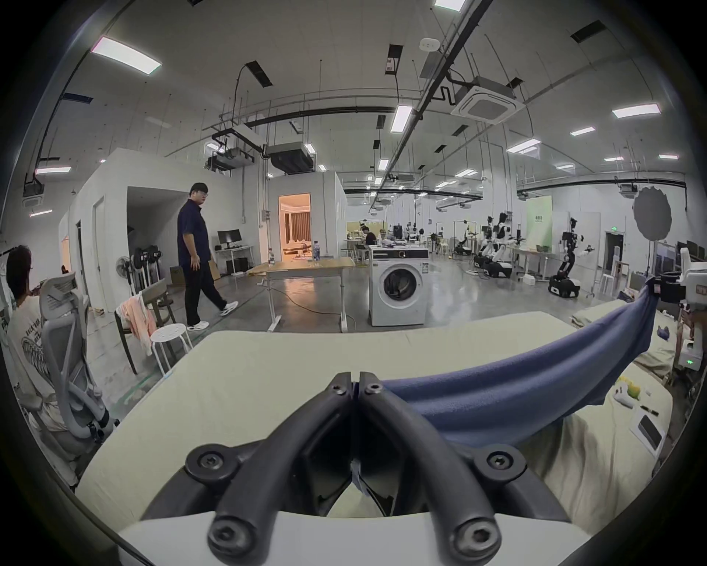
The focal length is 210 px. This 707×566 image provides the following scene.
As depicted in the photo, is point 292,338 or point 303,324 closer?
point 292,338

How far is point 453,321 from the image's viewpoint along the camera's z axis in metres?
2.303

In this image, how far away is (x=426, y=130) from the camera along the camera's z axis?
254.79 inches

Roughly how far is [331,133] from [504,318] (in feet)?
28.619

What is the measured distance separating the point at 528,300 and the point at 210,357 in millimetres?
4093

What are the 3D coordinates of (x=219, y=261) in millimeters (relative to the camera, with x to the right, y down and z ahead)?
(-3841, -629, 5158)

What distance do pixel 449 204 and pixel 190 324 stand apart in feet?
28.522

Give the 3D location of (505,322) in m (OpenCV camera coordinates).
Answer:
(0.823, 0.211, 0.930)

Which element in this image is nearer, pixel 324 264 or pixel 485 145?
pixel 324 264

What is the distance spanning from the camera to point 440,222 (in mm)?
7622

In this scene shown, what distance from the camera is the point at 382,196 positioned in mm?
7620

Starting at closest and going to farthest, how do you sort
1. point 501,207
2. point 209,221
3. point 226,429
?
1. point 226,429
2. point 209,221
3. point 501,207

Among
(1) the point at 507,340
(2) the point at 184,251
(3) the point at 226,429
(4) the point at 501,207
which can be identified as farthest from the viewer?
(4) the point at 501,207

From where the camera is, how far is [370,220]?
774.9cm

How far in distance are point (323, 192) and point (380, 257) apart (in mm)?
5364

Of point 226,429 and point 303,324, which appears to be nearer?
point 226,429

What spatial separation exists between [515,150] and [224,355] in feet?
22.614

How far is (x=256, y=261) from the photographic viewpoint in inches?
246.26

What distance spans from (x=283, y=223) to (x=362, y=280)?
4.255 meters

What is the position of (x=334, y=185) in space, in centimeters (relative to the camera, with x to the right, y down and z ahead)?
(-64.0, -325.7, 644.5)

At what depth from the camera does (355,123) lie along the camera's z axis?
6185mm

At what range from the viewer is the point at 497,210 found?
5676 mm

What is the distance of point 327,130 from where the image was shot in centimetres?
667.9
